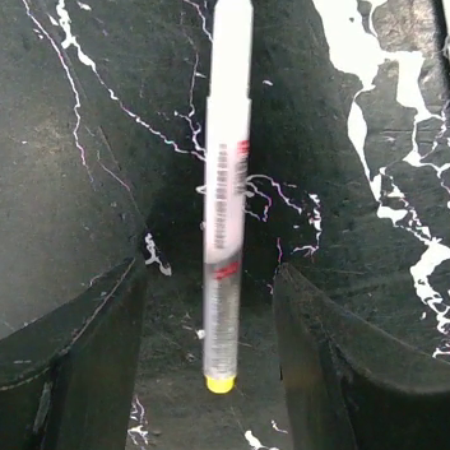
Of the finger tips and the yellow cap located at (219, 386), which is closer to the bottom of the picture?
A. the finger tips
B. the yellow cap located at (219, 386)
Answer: B
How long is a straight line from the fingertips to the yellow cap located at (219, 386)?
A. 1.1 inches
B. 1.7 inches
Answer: B
